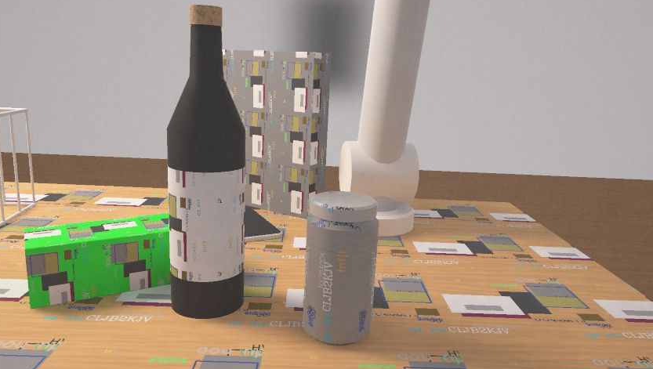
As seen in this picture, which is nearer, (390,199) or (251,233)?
(251,233)

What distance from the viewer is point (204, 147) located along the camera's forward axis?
17.84 inches

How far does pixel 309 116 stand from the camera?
0.796m

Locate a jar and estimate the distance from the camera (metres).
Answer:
[340,267], 0.432 metres

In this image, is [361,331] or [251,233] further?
[251,233]

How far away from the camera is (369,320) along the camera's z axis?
46.3cm

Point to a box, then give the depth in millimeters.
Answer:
[96,258], 517 millimeters

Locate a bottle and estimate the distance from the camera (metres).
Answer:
(206, 182), 0.461 metres

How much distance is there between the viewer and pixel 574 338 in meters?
0.489

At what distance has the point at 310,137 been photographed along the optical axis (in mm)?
802

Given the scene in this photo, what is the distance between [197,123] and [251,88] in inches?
16.16

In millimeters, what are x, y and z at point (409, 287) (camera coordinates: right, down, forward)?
(99, 124, 587)

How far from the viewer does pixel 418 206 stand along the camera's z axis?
3.120 feet

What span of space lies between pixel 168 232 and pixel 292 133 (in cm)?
32.6

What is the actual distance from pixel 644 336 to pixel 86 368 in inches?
20.88

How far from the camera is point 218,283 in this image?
48.8 centimetres

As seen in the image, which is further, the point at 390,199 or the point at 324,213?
the point at 390,199

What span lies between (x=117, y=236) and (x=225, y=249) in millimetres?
130

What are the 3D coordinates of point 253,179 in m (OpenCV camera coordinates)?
(-0.131, -0.008, 0.879)

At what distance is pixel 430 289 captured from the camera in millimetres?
585
